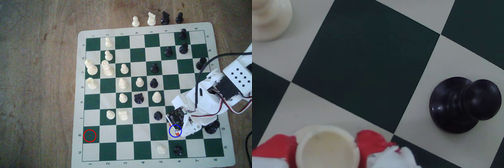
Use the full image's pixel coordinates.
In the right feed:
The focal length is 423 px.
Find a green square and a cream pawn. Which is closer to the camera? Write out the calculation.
Green square: pixel (366, 56), depth ≈ 13.8 cm
Cream pawn: pixel (261, 5), depth ≈ 11.5 cm
Depths: 11.5 < 13.8
Closer to the camera: cream pawn
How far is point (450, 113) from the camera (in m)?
0.125
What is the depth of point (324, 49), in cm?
13.8
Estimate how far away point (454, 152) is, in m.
0.132
